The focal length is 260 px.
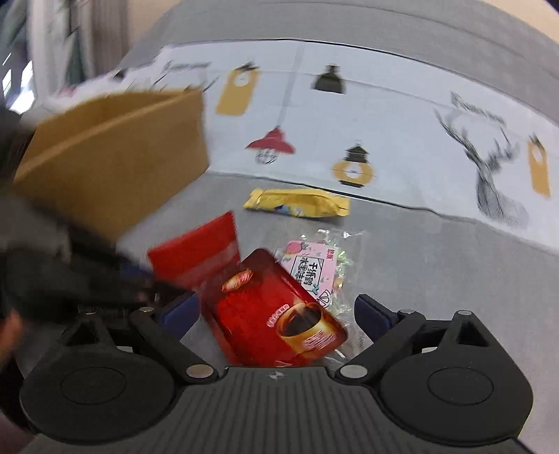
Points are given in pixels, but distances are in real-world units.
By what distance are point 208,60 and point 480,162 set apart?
0.566 meters

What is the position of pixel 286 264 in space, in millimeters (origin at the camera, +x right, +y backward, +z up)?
(8, -229, -26)

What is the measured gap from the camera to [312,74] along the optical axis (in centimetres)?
40.7

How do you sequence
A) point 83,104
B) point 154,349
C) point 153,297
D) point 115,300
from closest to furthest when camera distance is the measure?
point 154,349, point 115,300, point 153,297, point 83,104

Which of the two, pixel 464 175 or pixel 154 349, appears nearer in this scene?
pixel 154 349

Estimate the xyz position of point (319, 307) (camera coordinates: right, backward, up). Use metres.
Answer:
(0.029, -0.173, -0.049)

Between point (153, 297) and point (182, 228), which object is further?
point (182, 228)

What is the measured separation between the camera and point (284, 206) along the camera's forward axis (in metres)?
0.295

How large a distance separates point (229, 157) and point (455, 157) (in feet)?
1.231

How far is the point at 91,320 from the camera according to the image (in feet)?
0.237

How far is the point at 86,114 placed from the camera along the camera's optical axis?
0.376 metres

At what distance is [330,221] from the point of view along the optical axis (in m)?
0.295

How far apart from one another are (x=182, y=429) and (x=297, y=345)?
0.417 feet

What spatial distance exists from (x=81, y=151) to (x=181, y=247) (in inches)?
5.60

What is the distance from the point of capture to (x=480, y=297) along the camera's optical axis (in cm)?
20.3

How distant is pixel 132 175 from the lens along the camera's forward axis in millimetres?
259

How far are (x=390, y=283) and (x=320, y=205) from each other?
4.40 inches

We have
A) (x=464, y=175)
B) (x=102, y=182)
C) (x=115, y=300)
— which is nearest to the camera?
(x=115, y=300)

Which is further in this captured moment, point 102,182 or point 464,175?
point 464,175

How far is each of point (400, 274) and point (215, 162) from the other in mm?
323

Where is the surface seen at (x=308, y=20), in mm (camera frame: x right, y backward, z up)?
(64, -404, 449)

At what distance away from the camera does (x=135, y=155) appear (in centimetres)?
25.3

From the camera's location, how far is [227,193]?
345 mm
